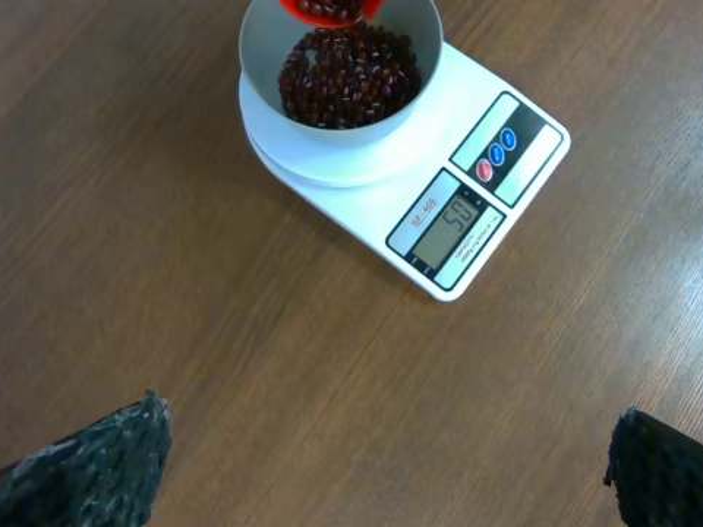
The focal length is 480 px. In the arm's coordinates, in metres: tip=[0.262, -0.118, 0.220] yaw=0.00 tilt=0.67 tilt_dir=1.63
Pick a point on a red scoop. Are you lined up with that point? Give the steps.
Red scoop: pixel (327, 22)
Going straight down, the gripper lands at: (413, 388)
Offset right in the image: about -0.041 m
Offset up in the image: about 0.184 m
Image right, in the arm's axes = (cos(yaw), sin(yaw)) = (cos(0.00), sin(0.00)) = (1.000, 0.000)
Image up, in the arm's axes = (-sin(yaw), cos(yaw)) = (0.000, 1.000)
Move = offset right * image right + offset up * image up = -0.041 * (1.000, 0.000) + 0.184 * (0.000, 1.000) = (-0.041, 0.184) m
Target = tip + move = (0.262, -0.118) + (-0.041, 0.184) = (0.221, 0.066) m
Distance to move = sqrt((-0.041)^2 + 0.184^2) = 0.189 m
Lined up (within 0.02 m)? 0.189 >= 0.02, so no
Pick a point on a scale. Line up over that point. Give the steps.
Scale: pixel (428, 191)
Going straight down, the gripper lands at: (413, 388)
Offset right in the image: about 0.011 m
Offset up in the image: about 0.132 m
Image right, in the arm's axes = (cos(yaw), sin(yaw)) = (cos(0.00), sin(0.00)) = (1.000, 0.000)
Image up, in the arm's axes = (-sin(yaw), cos(yaw)) = (0.000, 1.000)
Move = offset right * image right + offset up * image up = 0.011 * (1.000, 0.000) + 0.132 * (0.000, 1.000) = (0.011, 0.132) m
Target = tip + move = (0.262, -0.118) + (0.011, 0.132) = (0.273, 0.014) m
Distance to move = sqrt(0.011^2 + 0.132^2) = 0.132 m
Lined up before moving (within 0.02 m)? 0.132 >= 0.02, so no
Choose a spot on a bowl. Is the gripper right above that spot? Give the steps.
Bowl: pixel (271, 30)
Going straight down, the gripper lands at: (413, 388)
Offset right in the image: about -0.088 m
Offset up in the image: about 0.224 m
Image right, in the arm's axes = (cos(yaw), sin(yaw)) = (cos(0.00), sin(0.00)) = (1.000, 0.000)
Image up, in the arm's axes = (-sin(yaw), cos(yaw)) = (0.000, 1.000)
Move = offset right * image right + offset up * image up = -0.088 * (1.000, 0.000) + 0.224 * (0.000, 1.000) = (-0.088, 0.224) m
Target = tip + move = (0.262, -0.118) + (-0.088, 0.224) = (0.174, 0.106) m
Distance to move = sqrt((-0.088)^2 + 0.224^2) = 0.241 m
Lined up (within 0.02 m)? 0.241 >= 0.02, so no
